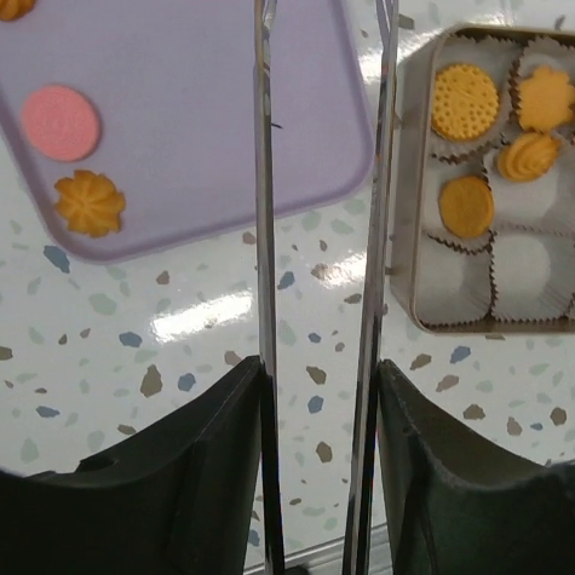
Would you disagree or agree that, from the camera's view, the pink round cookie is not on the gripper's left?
disagree
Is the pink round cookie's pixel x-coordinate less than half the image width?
yes
